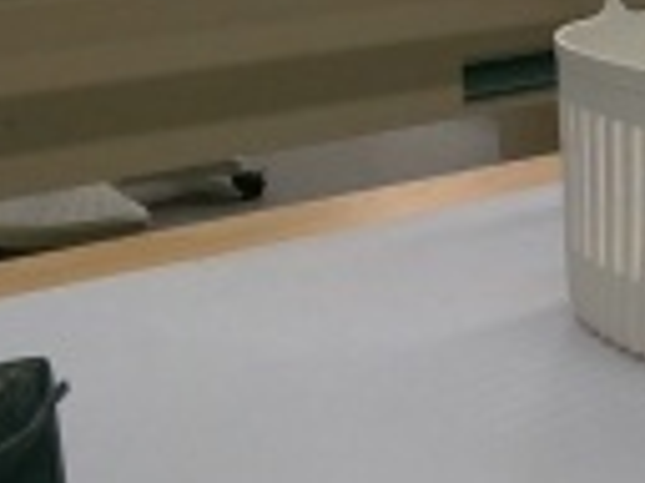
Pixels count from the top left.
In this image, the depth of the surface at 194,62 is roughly 153 centimetres.
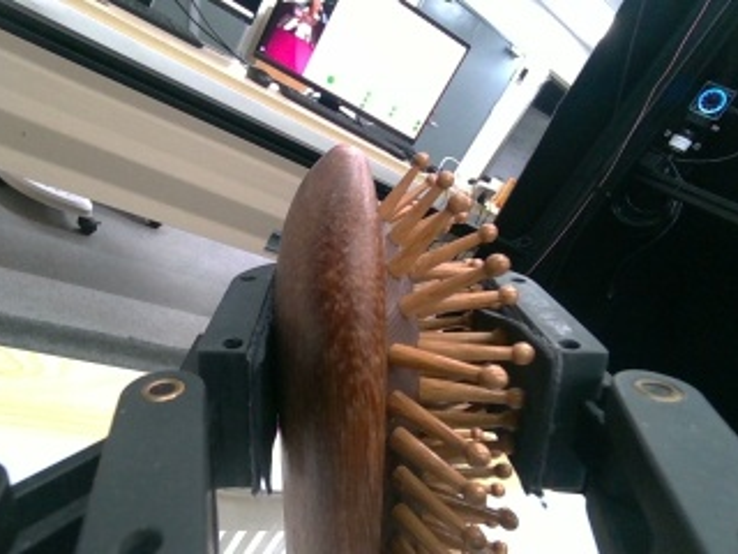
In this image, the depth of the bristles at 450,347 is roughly 9 centimetres.
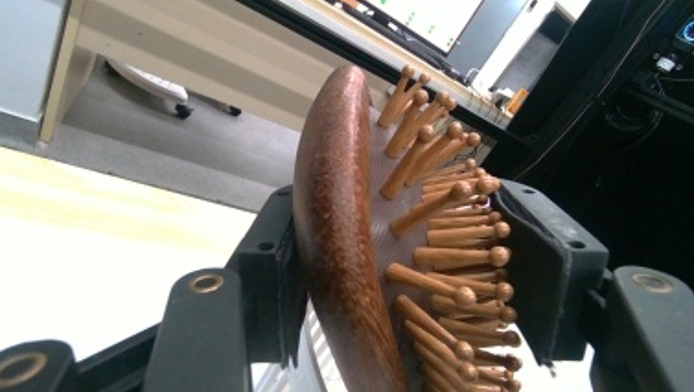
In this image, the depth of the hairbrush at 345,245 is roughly 7 centimetres.
